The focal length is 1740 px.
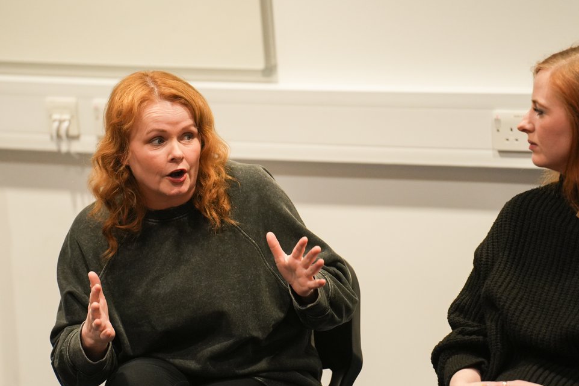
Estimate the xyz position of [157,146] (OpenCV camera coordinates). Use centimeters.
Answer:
(-31, -11, 411)

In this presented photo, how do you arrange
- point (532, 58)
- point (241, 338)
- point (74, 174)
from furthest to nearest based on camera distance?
1. point (74, 174)
2. point (532, 58)
3. point (241, 338)

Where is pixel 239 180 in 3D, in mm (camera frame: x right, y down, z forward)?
(-123, -30, 4313)

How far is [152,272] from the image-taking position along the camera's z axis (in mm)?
4173

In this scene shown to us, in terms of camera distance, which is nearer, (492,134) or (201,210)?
(201,210)

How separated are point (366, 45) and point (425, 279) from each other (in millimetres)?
827

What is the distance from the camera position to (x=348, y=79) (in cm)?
545

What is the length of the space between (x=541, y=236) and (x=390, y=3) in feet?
5.25

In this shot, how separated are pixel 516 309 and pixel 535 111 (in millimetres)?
429

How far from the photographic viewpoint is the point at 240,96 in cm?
557

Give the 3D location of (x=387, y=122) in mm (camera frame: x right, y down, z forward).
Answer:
(303, -216, 5343)

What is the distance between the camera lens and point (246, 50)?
5539mm

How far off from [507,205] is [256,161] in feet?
6.12

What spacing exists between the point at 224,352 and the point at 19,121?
2.12 m

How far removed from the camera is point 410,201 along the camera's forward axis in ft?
18.3

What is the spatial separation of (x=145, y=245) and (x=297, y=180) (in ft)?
5.22

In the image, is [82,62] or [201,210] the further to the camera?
[82,62]

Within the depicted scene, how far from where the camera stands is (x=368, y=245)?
18.8ft

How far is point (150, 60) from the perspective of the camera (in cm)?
576

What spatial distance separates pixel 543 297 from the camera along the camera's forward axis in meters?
3.71

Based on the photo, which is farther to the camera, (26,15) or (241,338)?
(26,15)

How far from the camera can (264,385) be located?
161 inches

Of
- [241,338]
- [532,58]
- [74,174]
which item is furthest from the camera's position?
[74,174]
